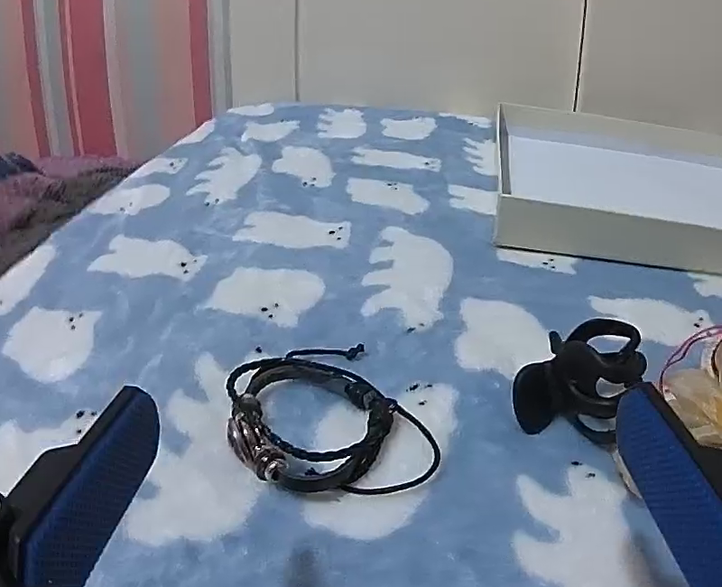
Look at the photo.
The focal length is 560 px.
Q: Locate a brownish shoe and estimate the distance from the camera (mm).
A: No brownish shoe in this image.
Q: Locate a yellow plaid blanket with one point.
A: No yellow plaid blanket visible.
Q: which is nearer, the blanket seen at 313,563 or the surface at 43,383
A: blanket seen at 313,563
Q: What distance separates the surface at 387,119 from the camera in mm? Just the number.
A: 543
